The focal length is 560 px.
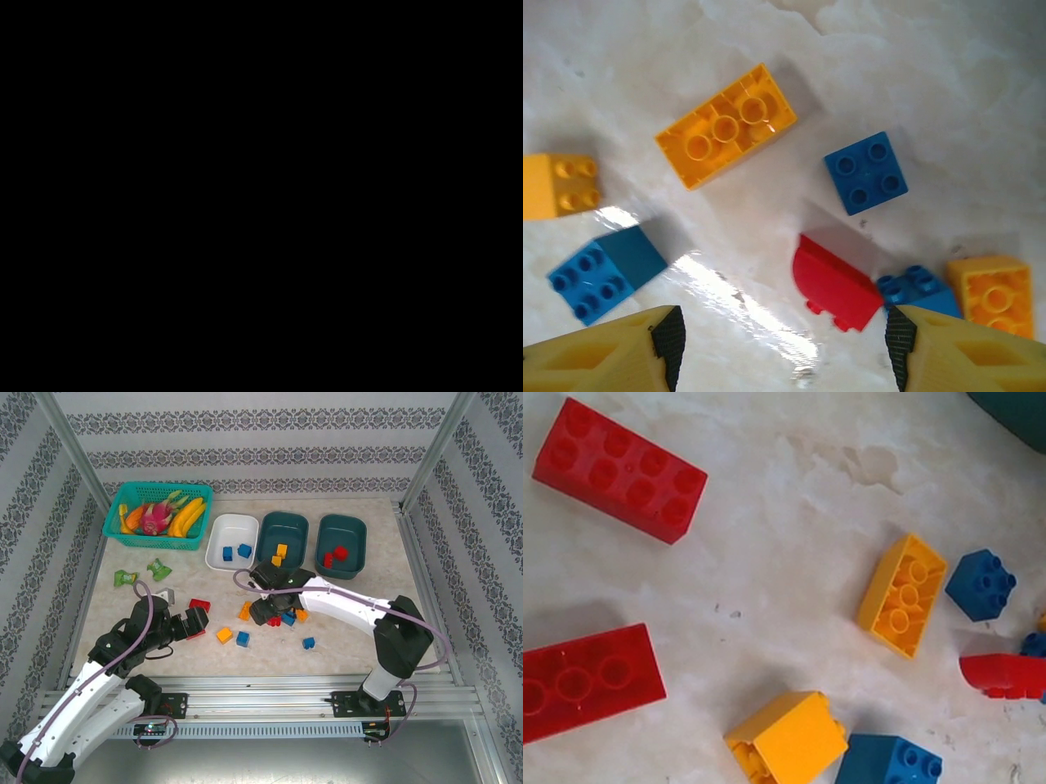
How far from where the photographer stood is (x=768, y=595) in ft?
0.914

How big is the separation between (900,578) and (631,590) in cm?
14.2

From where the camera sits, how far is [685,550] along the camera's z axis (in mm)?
262

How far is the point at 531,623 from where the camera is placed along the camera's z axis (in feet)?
0.734

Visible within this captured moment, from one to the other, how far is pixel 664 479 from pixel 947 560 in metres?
0.186

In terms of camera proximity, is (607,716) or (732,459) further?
(732,459)

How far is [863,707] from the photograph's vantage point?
0.294 m

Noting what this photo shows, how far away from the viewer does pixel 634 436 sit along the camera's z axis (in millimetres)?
240

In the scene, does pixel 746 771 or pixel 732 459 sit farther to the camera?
pixel 732 459

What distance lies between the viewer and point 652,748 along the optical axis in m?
0.236

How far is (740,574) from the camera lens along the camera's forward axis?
27.3cm

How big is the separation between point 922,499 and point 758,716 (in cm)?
17.6

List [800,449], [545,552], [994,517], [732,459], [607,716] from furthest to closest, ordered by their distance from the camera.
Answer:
[994,517] → [800,449] → [732,459] → [545,552] → [607,716]

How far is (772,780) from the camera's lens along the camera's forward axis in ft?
0.802

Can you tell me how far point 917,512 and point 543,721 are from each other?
239 mm

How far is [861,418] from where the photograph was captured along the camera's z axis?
33.1 centimetres

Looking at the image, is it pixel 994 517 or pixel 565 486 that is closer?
pixel 565 486

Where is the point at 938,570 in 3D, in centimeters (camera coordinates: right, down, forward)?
(8.7, -0.9, 31.1)

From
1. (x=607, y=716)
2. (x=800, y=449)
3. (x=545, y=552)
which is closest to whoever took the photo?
(x=607, y=716)

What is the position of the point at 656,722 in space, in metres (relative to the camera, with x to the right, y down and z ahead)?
(-0.056, 0.059, 0.239)

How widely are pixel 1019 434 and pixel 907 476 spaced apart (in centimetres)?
11.5

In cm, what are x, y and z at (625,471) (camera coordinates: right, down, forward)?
(-6.5, -4.8, 23.5)

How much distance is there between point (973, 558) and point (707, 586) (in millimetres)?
171
